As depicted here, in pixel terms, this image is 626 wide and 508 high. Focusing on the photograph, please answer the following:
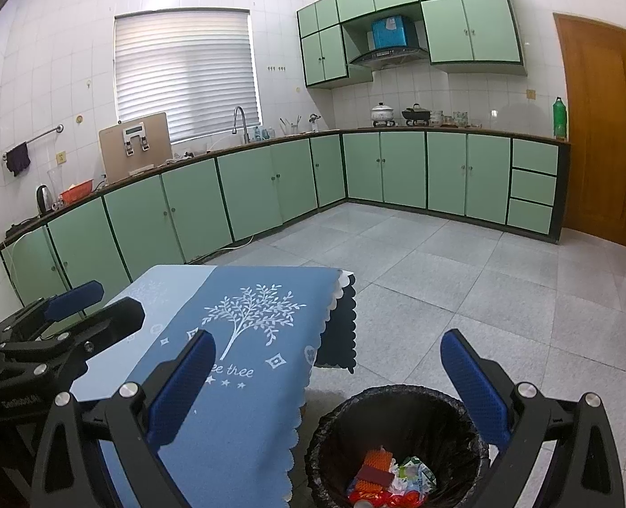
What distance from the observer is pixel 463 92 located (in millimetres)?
1908

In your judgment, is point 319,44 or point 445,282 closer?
point 445,282

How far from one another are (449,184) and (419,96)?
1046mm

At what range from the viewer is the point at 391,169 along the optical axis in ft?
7.594

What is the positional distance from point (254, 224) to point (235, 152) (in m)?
0.598

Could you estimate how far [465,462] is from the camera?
1.172 feet

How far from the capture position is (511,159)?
4.879 ft

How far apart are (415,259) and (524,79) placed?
6.250 feet

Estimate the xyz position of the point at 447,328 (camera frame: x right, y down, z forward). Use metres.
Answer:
(0.564, 0.316, 1.030)

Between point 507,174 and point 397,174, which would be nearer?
point 507,174

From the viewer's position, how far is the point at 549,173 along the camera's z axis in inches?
50.88

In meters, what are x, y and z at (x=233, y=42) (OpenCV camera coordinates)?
(-0.814, -2.070, 2.022)

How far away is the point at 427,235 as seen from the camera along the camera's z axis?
1.876 meters

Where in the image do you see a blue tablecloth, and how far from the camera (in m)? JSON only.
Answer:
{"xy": [247, 345], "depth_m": 0.429}

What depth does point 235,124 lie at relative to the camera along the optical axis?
2.155 metres

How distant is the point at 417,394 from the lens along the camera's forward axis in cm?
49.5

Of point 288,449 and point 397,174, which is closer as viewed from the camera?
point 288,449

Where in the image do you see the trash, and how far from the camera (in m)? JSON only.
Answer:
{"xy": [389, 479], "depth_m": 0.456}

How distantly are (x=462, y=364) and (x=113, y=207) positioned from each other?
190.6 cm
